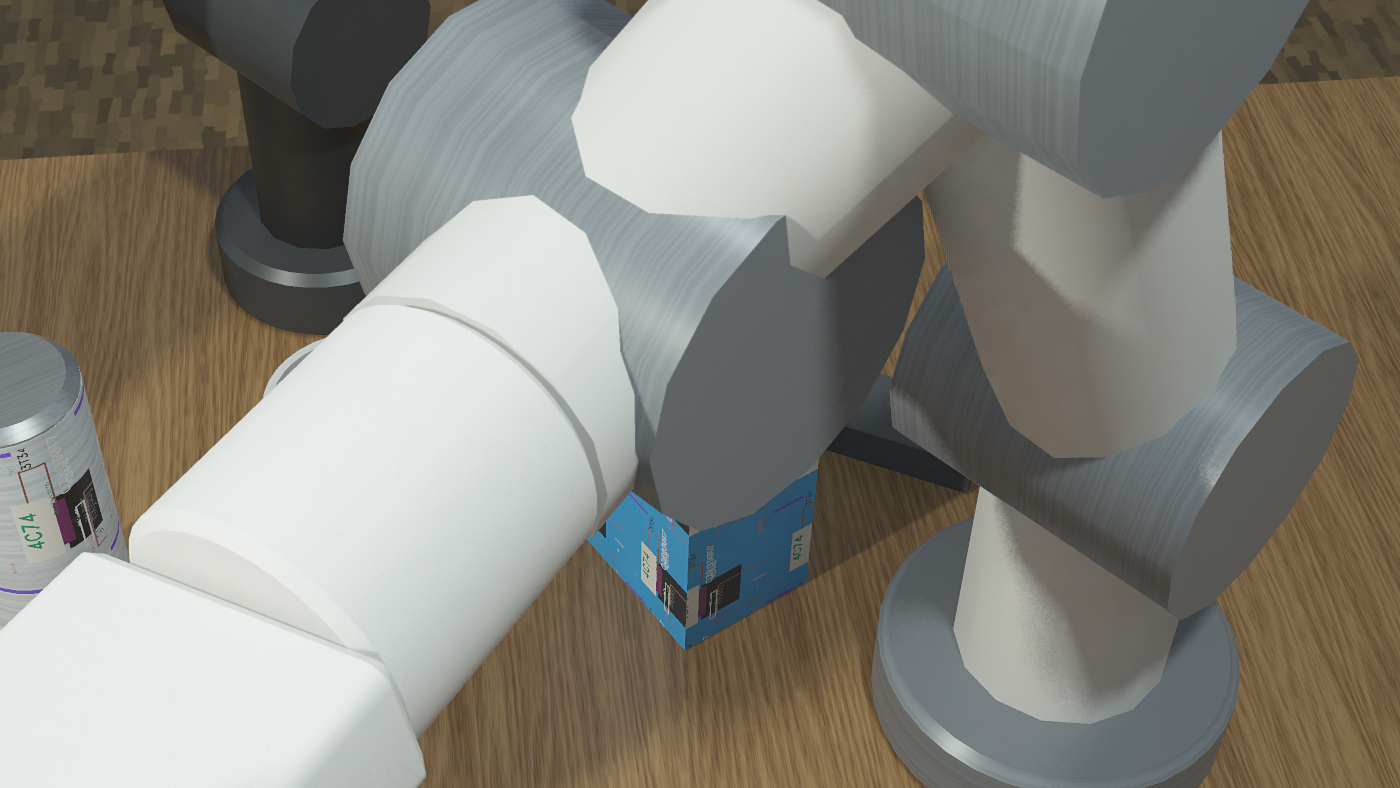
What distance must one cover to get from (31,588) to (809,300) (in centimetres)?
35.0

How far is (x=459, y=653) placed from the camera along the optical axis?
426 mm

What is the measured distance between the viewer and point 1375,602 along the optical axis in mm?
796

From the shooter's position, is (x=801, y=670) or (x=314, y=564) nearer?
(x=314, y=564)

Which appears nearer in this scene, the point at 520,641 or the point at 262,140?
the point at 520,641

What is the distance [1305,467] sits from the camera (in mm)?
651

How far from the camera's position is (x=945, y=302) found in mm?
627

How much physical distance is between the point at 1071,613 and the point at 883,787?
0.353 feet

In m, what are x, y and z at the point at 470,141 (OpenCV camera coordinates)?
(-0.053, -0.059, 0.482)

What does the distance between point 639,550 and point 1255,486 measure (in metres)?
0.241

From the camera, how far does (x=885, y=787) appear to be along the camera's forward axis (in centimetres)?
73.1

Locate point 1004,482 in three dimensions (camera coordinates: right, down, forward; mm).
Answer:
(93, 27, 634)

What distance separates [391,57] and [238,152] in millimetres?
181

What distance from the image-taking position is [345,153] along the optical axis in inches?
32.97

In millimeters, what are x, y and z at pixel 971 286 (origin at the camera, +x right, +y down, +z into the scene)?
(70, -28, 537)

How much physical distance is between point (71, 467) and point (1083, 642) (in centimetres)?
33.7

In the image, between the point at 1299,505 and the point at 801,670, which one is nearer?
the point at 801,670

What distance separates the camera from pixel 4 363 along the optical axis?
0.677 m

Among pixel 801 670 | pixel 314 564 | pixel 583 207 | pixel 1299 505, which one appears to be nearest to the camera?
pixel 314 564

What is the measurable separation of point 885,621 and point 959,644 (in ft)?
0.092

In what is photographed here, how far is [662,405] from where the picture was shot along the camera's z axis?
45.4 centimetres

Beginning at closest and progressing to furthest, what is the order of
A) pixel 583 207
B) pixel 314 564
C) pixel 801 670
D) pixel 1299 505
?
pixel 314 564 → pixel 583 207 → pixel 801 670 → pixel 1299 505

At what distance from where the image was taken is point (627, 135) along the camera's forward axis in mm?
458
